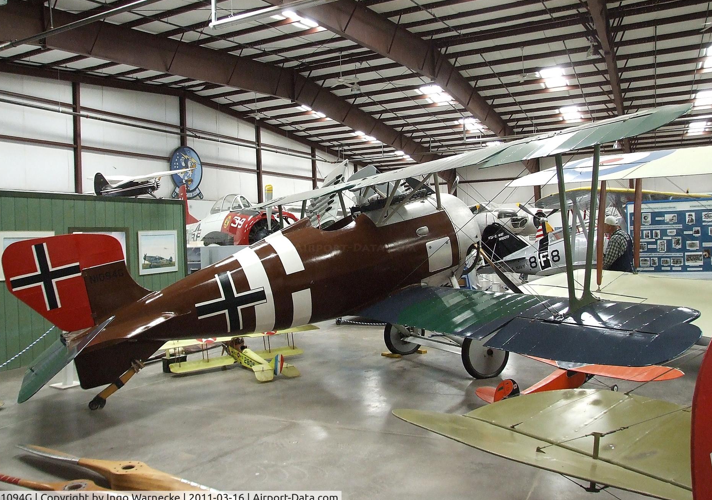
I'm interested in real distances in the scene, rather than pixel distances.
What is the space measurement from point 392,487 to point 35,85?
616 inches

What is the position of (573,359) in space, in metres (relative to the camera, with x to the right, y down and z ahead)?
(1.47, 0.74, 3.34)

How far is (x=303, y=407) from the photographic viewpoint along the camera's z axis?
15.8 ft

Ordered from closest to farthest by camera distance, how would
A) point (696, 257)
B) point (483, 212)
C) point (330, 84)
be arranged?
point (483, 212)
point (696, 257)
point (330, 84)

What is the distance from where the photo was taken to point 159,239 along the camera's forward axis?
27.2ft

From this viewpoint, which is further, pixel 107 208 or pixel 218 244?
pixel 218 244

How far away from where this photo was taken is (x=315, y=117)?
2038cm

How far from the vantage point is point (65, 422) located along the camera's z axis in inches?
178

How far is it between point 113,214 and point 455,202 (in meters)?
5.24

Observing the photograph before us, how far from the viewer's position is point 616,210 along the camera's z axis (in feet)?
43.5

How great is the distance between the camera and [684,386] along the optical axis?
5.23 metres

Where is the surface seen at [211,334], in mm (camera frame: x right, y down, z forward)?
(-1374, 803, 4698)

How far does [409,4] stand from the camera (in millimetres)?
11368

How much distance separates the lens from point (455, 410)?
4617mm

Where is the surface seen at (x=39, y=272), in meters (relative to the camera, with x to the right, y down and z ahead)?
(-2.55, 0.18, 3.98)

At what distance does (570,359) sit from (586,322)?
1.72 ft

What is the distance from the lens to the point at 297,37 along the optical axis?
1277 centimetres

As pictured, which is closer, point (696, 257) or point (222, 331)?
point (222, 331)

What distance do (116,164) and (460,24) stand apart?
1144 cm

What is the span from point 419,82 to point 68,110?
1064cm

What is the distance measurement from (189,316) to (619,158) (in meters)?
5.50

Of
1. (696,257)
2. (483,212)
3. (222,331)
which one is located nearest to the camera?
(222,331)

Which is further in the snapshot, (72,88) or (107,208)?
(72,88)
